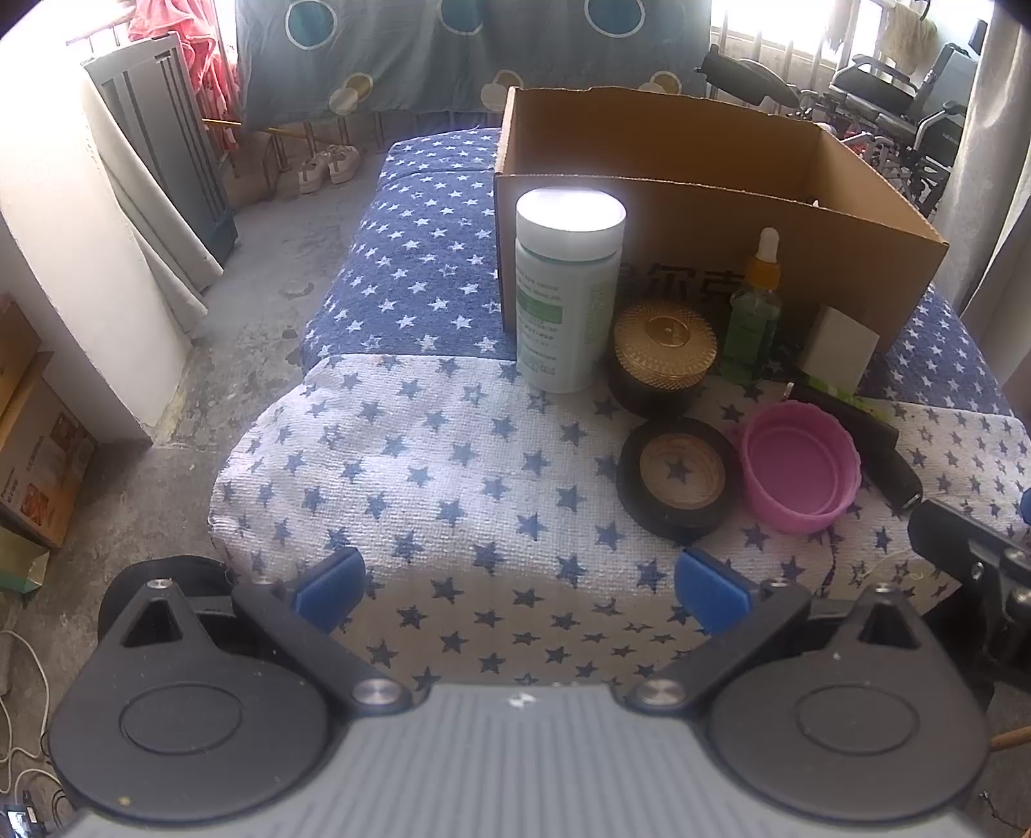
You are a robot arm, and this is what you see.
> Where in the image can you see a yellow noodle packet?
No yellow noodle packet in view.
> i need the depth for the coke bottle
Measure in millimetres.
Coke bottle not visible.
> Point to a white bottle, then give the depth in millimetres.
column 567, row 290, 214 mm
> Find an open cardboard box. Give the pixel, then the depth in millimetres.
column 708, row 200, 217 mm
